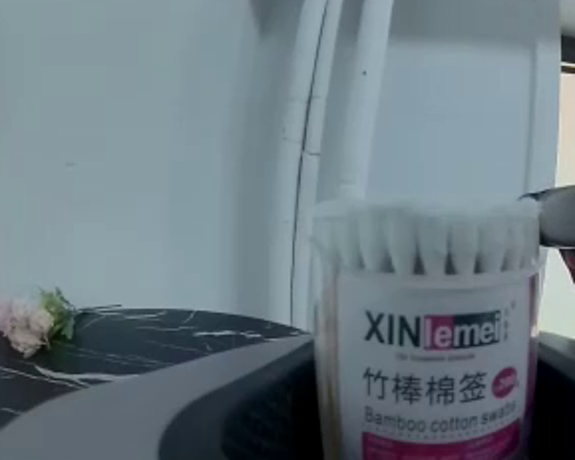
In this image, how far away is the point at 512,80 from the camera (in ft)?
2.490

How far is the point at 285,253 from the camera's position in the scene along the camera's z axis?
0.956 m

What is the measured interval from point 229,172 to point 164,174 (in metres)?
0.329

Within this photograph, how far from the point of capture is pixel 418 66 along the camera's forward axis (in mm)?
910

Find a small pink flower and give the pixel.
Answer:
(36,319)

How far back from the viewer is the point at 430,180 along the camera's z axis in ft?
3.111

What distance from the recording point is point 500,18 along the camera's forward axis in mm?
738

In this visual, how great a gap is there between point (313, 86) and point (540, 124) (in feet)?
2.601

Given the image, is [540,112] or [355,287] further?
[540,112]

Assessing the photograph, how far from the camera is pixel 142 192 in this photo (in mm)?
865

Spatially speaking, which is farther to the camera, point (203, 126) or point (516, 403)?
point (203, 126)

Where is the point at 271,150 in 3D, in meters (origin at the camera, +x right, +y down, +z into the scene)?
(-0.070, -0.303, 1.194)

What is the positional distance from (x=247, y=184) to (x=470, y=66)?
966 millimetres

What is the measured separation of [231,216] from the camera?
1277 millimetres

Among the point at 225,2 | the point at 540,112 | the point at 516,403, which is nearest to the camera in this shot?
the point at 516,403

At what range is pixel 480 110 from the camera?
83.2 cm

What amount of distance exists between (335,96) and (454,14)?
0.581 metres

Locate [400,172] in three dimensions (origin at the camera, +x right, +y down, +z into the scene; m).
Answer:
(0.385, -0.202, 0.992)

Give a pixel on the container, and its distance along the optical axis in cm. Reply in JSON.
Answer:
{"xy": [426, 369], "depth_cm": 5.2}
